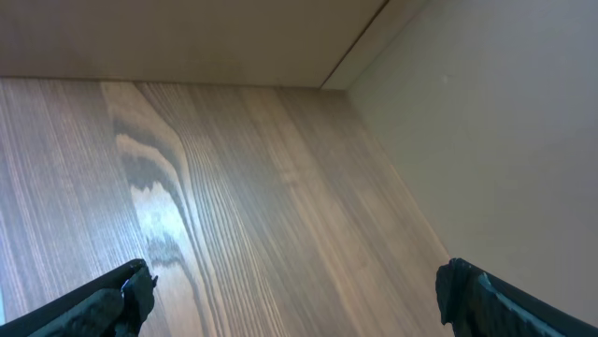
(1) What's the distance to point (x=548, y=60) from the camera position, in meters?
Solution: Its depth is about 0.569 meters.
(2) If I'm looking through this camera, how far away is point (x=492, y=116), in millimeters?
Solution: 652 millimeters or so.
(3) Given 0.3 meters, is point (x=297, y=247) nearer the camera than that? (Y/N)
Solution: N
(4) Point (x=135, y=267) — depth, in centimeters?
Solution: 8.8 centimeters from the camera.
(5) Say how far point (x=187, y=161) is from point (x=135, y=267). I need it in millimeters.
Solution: Approximately 457 millimeters.
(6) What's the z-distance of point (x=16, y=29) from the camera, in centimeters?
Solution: I'd say 39.6 centimeters.
